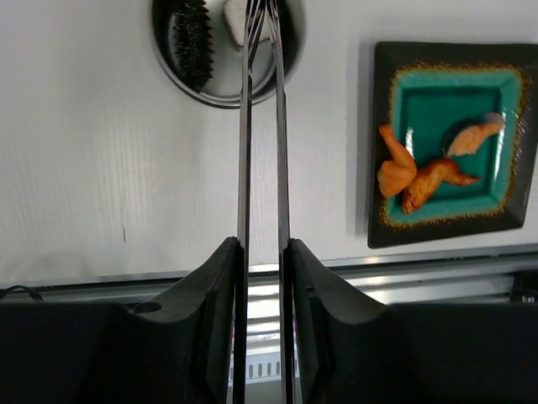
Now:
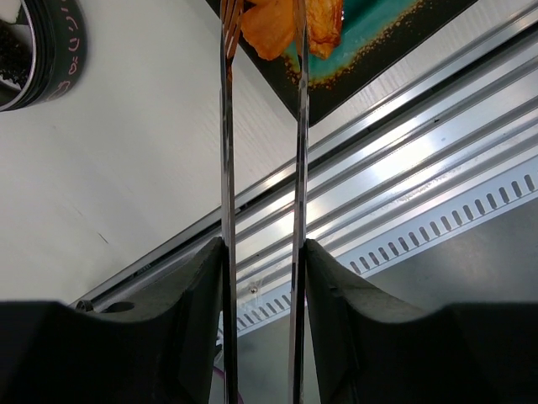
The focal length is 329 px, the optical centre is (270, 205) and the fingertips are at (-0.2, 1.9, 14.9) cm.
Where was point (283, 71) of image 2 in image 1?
[379, 205]
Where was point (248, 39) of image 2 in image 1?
[386, 178]
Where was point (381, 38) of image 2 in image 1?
[433, 222]
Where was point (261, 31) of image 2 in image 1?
[395, 180]
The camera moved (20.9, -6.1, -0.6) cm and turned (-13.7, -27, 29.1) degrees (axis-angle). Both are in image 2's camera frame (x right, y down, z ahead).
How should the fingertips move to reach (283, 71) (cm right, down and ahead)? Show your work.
Match in image 1: (379, 205)
Lens distortion: small
With the camera's turn undone = (379, 205) rotated by (13.7, 27, -29.1) degrees = (563, -14)
Shift in x = 563 - 283 = 280 px
Pixels from centre = 563 - 270 = 293 px
Depth = (focal length * move right - pixels from centre * move ahead) / shift = (329 * 20.9 - 293 * (-0.6)) / 280 = (6876.1 - (-175.8)) / 280 = 7051.9 / 280 = 25.2 cm
Right of the camera = (x - centre x) * depth / focal length = (283 - 270) * 25.2 / 329 = 1.0 cm
Down from the camera = (y - centre y) * depth / focal length = (71 - 205) * 25.2 / 329 = -10.3 cm
Offset = (right, down, depth) - fingertips = (1.0, -10.3, 25.2) - (-0.2, 1.9, 14.9) = (1.2, -12.2, 10.3) cm
Between the fingers? no
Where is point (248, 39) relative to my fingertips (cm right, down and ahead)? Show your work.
Match in image 1: (386, 178)
Lens distortion: small
With the camera's turn undone = (386, 178) rotated by (13.7, 27, -29.1) degrees = (558, -57)
Shift in x = 558 - 248 = 310 px
Pixels from centre = 558 - 270 = 288 px
Depth = (focal length * move right - pixels from centre * move ahead) / shift = (329 * 20.9 - 288 * (-0.6)) / 310 = (6876.1 - (-172.8)) / 310 = 7048.9 / 310 = 22.7 cm
Right of the camera = (x - centre x) * depth / focal length = (248 - 270) * 22.7 / 329 = -1.5 cm
Down from the camera = (y - centre y) * depth / focal length = (39 - 205) * 22.7 / 329 = -11.5 cm
Offset = (right, down, depth) - fingertips = (-1.5, -11.5, 22.7) - (-0.2, 1.9, 14.9) = (-1.3, -13.4, 7.8) cm
Between the fingers? no
